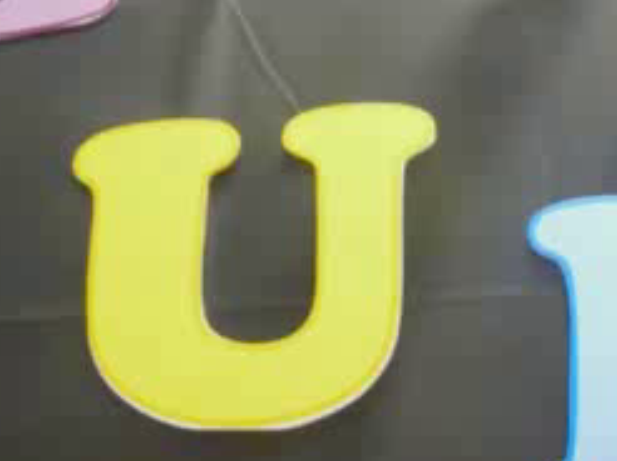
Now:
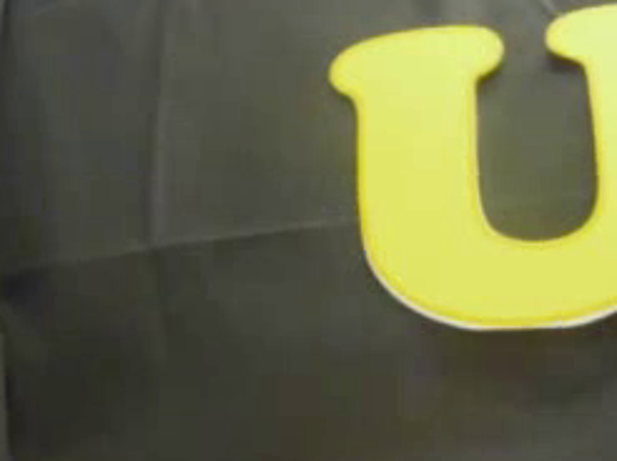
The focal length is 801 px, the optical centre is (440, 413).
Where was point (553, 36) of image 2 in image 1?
[289, 134]
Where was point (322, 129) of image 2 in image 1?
[61, 217]
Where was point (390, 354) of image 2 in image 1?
[119, 444]
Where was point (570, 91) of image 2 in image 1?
[300, 191]
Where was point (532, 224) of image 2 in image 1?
[252, 325]
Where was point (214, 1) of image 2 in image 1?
out of view
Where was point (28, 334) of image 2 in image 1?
out of view
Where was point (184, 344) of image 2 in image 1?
out of view
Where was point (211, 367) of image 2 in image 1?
out of view
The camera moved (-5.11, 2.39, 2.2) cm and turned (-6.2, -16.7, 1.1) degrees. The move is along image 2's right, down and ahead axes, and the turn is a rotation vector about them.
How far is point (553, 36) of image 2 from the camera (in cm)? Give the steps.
Match in image 1: (289, 134)
Lens distortion: too large to triangulate
Depth by eye ≈ 72.3 cm
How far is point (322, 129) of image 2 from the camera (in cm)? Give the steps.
Match in image 1: (61, 217)
Lens distortion: too large to triangulate
Depth by eye ≈ 79.4 cm
